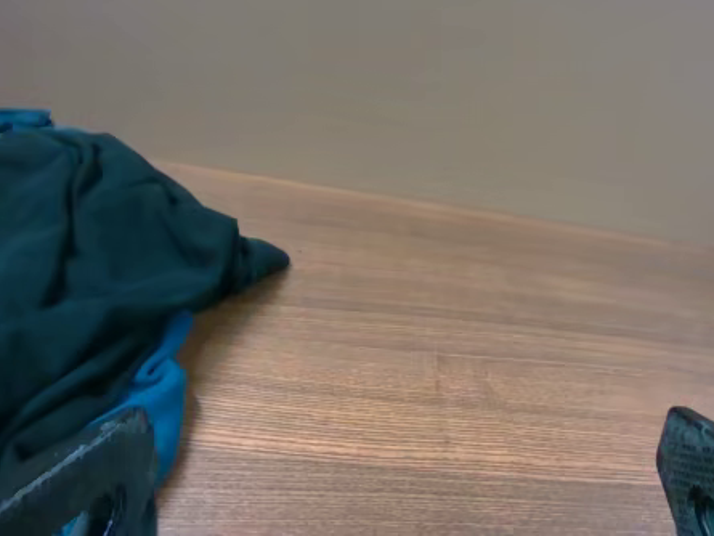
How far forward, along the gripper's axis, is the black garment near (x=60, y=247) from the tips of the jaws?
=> 18.5 cm.
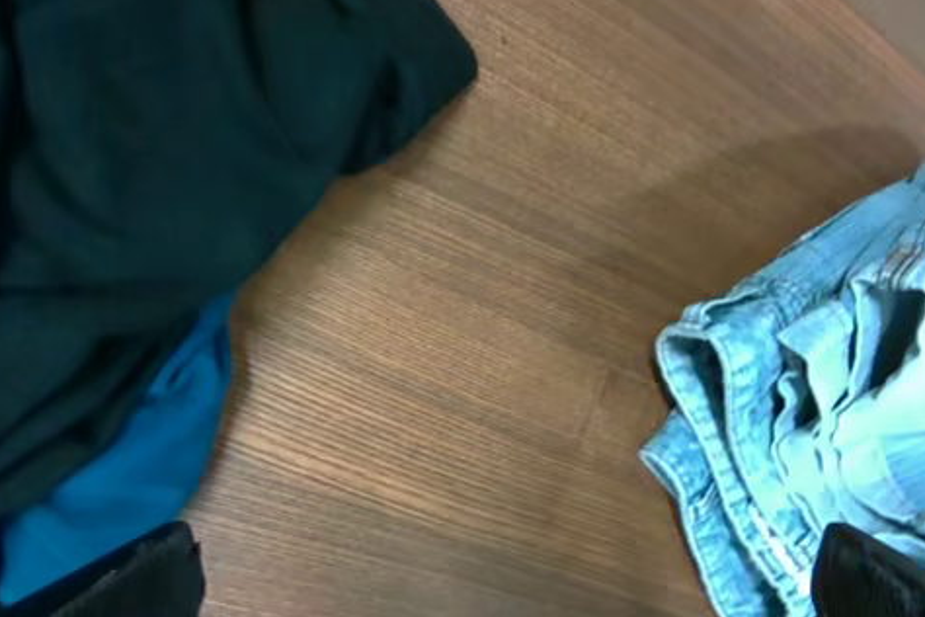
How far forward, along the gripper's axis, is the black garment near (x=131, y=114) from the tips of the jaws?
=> 12.2 cm.
